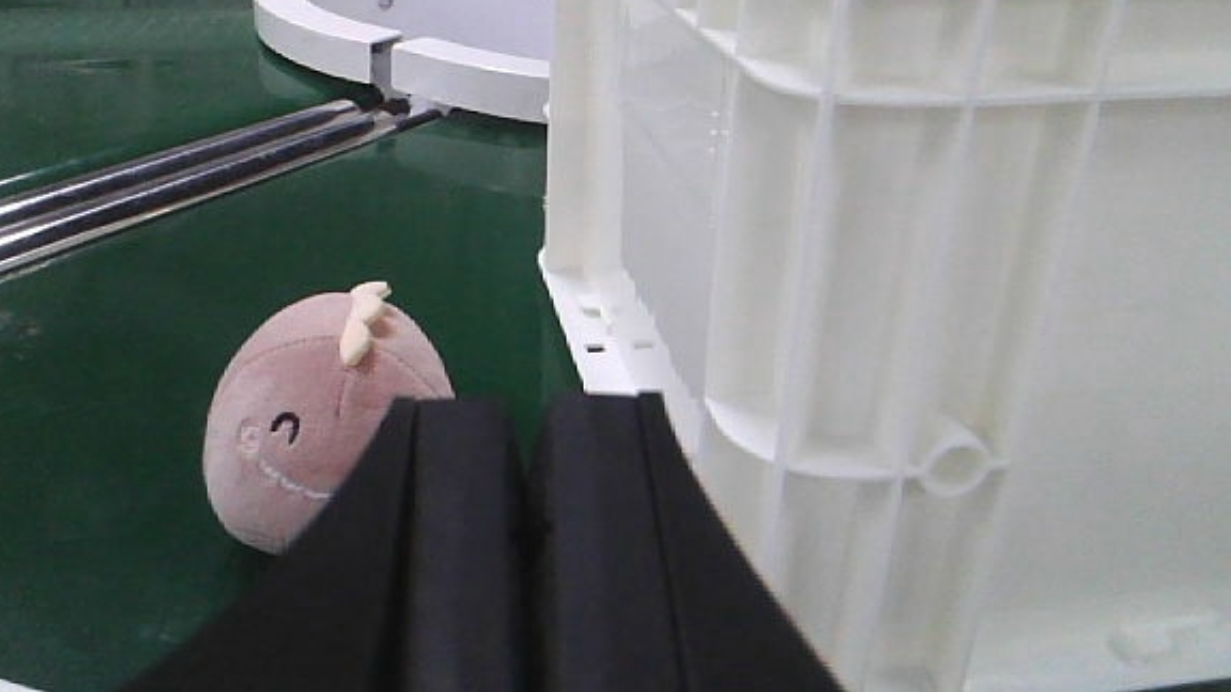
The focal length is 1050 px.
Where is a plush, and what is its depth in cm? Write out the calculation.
Position in the image: (304, 419)
Edge pixels: (208, 495), (406, 316)
Apparent span = √((406 - 208)² + (495 - 316)²) = 267 px
True span ≈ 7.9 cm
Distance = focal length · true span / apparent span = 1050 · 7.9 / 267 = 31.1 cm
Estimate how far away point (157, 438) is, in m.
0.387
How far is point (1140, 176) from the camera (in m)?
0.224
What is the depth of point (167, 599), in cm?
31.4
